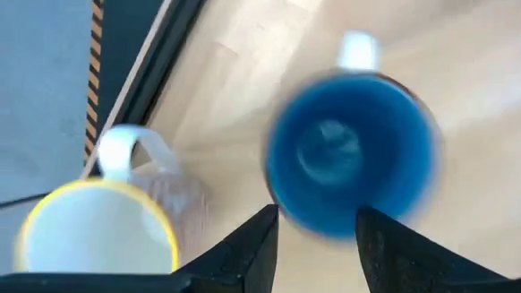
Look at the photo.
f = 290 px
For the next grasp on the handle near [359, 47], shift left or shift right?
right
What's the approach distance from the fingertips to the handle near [359, 47], in cm?
21.2
In image space from the wrist cam, does the gripper go up or down toward the handle near [359, 47]?
up
